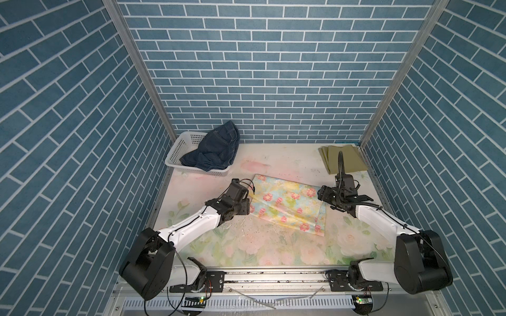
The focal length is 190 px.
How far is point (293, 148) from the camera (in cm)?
122.6
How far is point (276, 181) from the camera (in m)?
1.036
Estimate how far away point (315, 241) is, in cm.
85.8
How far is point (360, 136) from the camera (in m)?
1.252
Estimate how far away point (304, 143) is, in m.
1.287
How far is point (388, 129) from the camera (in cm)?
103.4
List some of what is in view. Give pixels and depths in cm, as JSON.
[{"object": "blue denim skirt", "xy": [219, 147], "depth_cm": 116.5}]
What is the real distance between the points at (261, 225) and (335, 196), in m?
0.359
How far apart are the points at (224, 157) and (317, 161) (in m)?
0.550
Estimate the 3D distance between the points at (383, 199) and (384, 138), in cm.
33.1
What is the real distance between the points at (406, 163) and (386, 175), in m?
0.163
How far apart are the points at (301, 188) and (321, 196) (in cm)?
16.5
